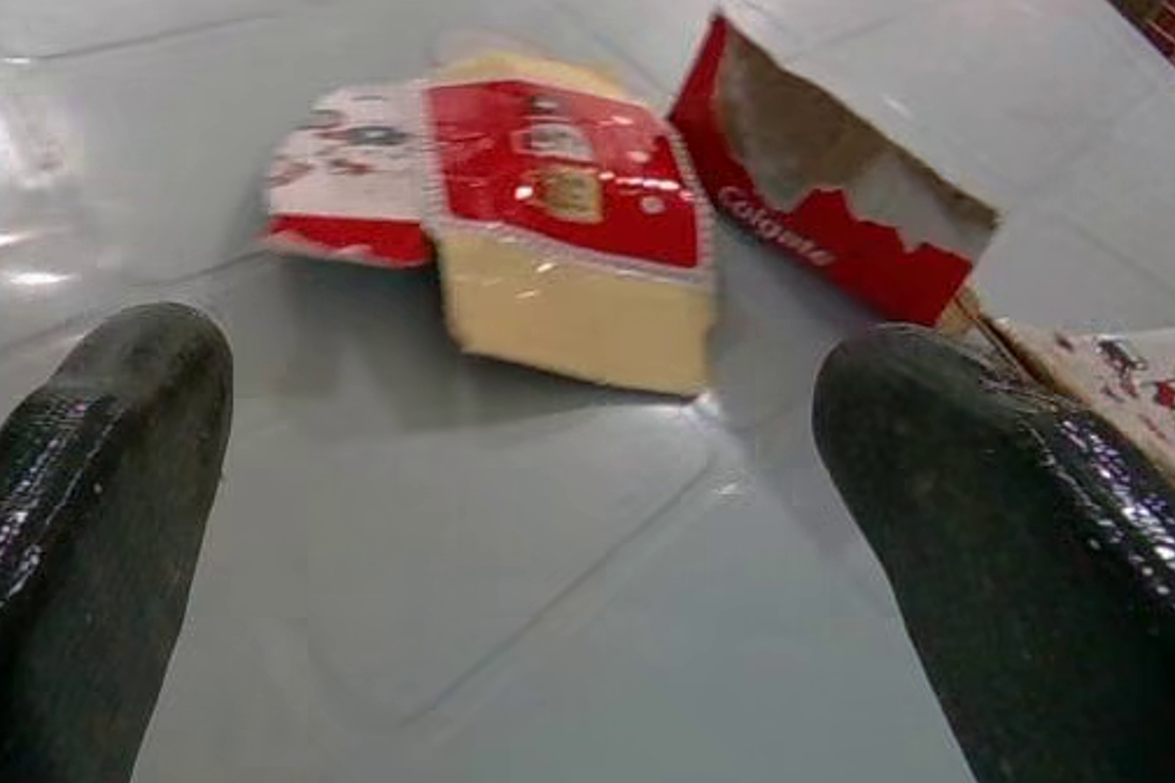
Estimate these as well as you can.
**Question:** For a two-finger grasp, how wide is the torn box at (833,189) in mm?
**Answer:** 42 mm

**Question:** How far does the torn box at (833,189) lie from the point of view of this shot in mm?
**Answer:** 254 mm, roughly.

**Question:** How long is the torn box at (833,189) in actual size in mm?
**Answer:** Probably 100 mm.

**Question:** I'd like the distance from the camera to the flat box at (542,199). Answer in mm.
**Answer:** Maybe 239 mm.

